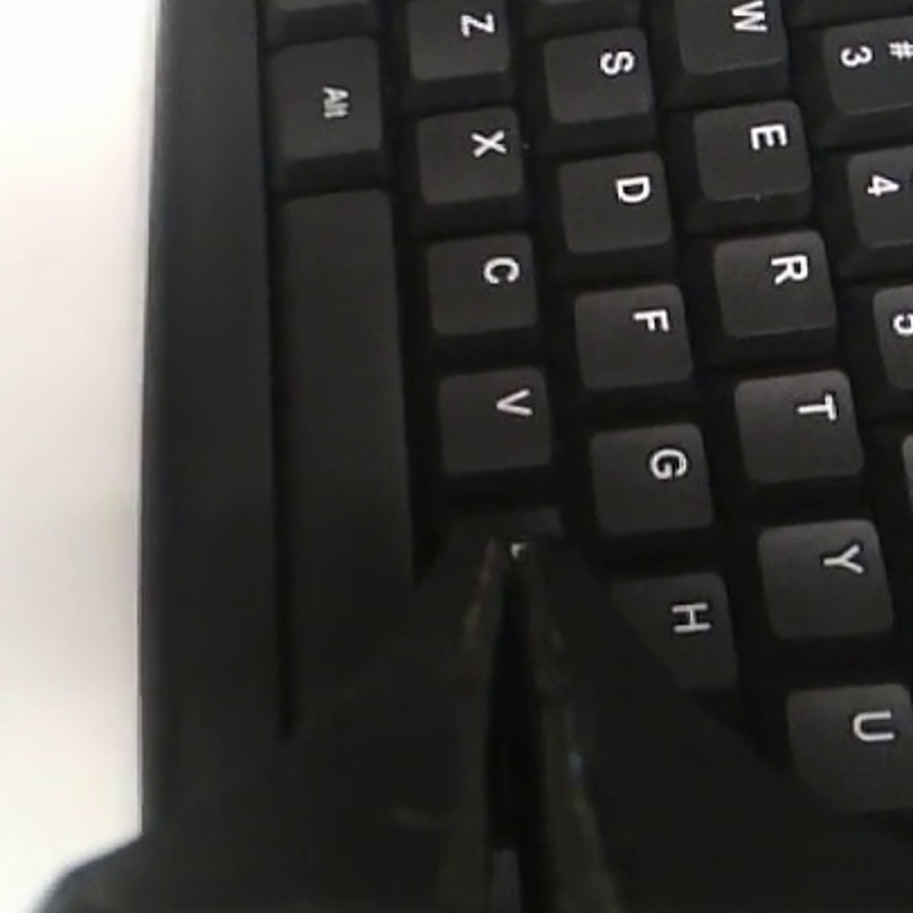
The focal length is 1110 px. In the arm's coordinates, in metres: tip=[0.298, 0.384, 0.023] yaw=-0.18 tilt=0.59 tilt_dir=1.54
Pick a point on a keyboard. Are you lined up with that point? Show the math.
Keyboard: pixel (729, 228)
Going straight down, the gripper lands at: (517, 670)
Offset right in the picture ≈ 0.028 m
Offset up in the picture ≈ 0.058 m
Picture right, in the arm's axes = (cos(yaw), sin(yaw)) = (cos(-0.18), sin(-0.18)) = (0.984, -0.179)
Picture up, in the arm's axes = (-sin(yaw), cos(yaw)) = (0.179, 0.984)
Move = offset right × picture right + offset up × picture up = 0.028 × (0.984, -0.179) + 0.058 × (0.179, 0.984) = (0.038, 0.052) m
New position = tip + move = (0.298, 0.384) + (0.038, 0.052) = (0.336, 0.436) m
Distance to move = √(0.038² + 0.052²) = 0.064 m
Lined up (within 0.02 m)? 0.064 ≥ 0.02, so no
